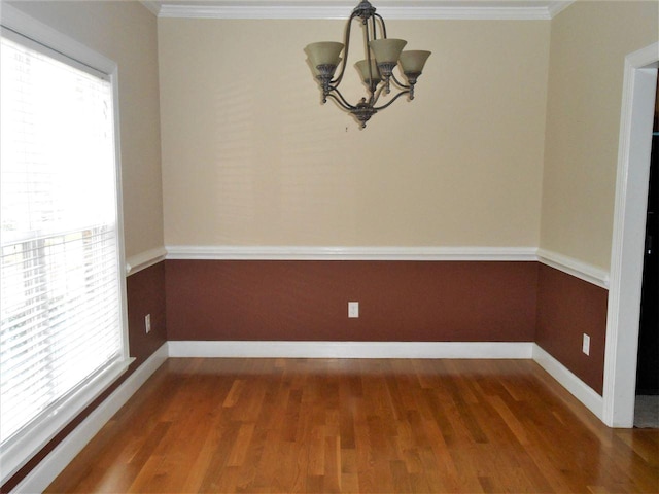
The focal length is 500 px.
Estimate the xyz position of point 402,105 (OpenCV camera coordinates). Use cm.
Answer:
(55, -106, 375)

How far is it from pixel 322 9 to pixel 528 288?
264cm

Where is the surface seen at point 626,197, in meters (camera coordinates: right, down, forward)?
(1.63, -0.27, 2.73)

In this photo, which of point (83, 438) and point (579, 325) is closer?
point (83, 438)

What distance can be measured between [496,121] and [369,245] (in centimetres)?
134

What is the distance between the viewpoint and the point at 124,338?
123 inches

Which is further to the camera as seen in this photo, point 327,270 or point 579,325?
point 327,270

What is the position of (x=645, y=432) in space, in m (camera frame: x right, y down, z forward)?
(1.78, 1.05, 2.82)

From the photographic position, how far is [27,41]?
6.88 feet

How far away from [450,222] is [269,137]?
1.54 metres

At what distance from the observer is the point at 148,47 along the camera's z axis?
3547 mm

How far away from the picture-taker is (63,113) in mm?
2436

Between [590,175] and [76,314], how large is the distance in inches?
121

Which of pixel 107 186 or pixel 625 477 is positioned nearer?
pixel 625 477

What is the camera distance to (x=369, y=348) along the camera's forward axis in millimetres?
3980

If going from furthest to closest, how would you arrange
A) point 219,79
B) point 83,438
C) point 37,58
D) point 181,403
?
1. point 219,79
2. point 181,403
3. point 83,438
4. point 37,58

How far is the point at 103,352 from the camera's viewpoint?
2879 millimetres

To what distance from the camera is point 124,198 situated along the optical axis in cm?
314

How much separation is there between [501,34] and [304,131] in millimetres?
1632

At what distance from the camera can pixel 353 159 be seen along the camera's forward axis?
3807 mm

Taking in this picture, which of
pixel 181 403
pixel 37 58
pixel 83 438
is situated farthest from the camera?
pixel 181 403

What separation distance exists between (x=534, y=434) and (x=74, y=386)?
249 cm

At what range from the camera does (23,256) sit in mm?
2111
